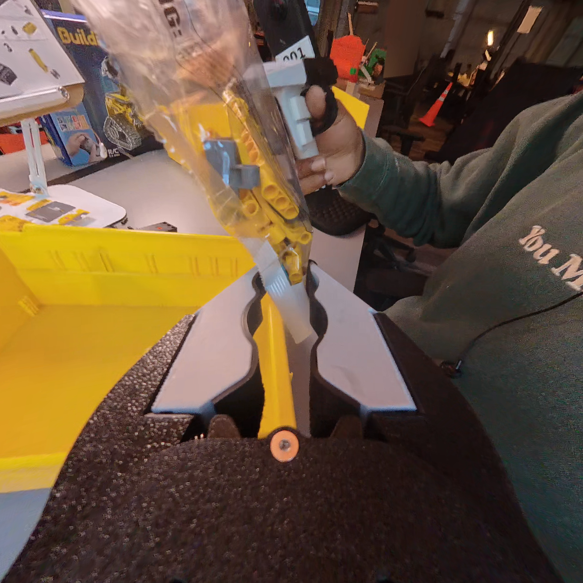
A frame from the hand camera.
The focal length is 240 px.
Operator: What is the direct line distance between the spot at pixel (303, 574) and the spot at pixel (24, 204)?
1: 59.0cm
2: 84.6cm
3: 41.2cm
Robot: 1
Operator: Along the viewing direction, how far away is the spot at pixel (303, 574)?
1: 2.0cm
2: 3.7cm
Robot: 2
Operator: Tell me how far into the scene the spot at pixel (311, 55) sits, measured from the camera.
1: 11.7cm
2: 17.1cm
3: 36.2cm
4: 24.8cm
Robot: 4
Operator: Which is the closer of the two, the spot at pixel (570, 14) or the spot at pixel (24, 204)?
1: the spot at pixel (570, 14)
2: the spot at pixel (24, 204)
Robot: 2
